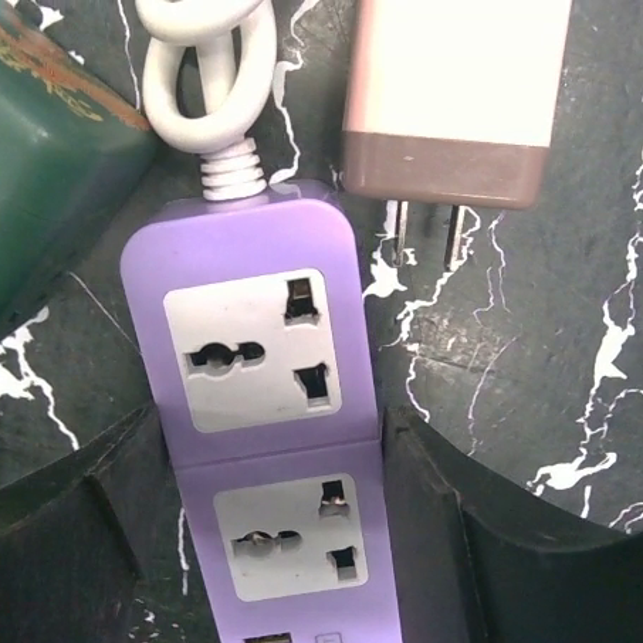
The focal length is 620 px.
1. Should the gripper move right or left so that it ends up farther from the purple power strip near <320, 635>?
left
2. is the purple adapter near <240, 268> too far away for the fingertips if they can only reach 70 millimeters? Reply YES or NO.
NO
